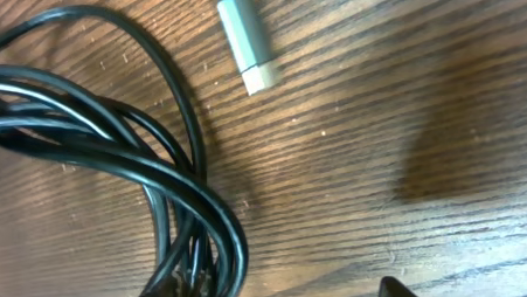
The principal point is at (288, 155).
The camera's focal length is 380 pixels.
1. Measured from the gripper fingertips, where does the silver-tipped plug sit? Use centimeters and the camera axes x right, y up, z backward, and give x, y, z.
(-1.4, 6.8, -2.2)
